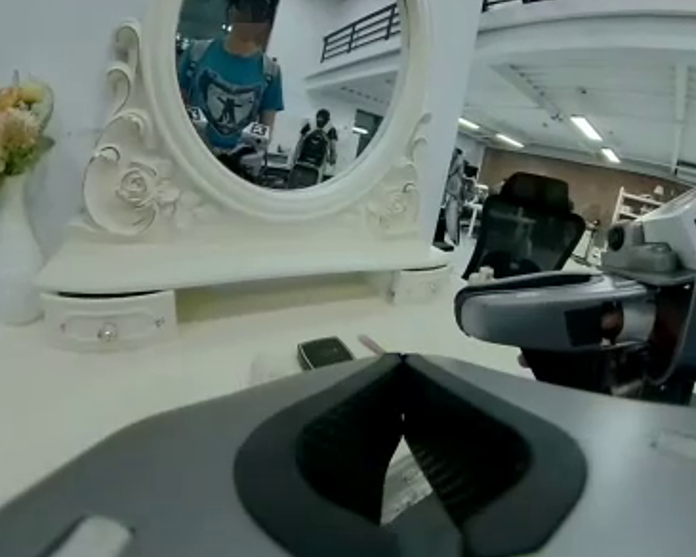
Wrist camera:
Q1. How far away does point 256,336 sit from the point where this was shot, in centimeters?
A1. Close to 44 centimeters.

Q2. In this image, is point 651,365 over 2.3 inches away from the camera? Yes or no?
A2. Yes.

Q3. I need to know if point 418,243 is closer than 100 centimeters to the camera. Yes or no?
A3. Yes.

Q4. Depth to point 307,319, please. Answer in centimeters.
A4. Estimated at 51 centimeters.

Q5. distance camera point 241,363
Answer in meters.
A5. About 0.39 meters from the camera.

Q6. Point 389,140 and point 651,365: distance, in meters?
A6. Best guess: 0.59 meters.

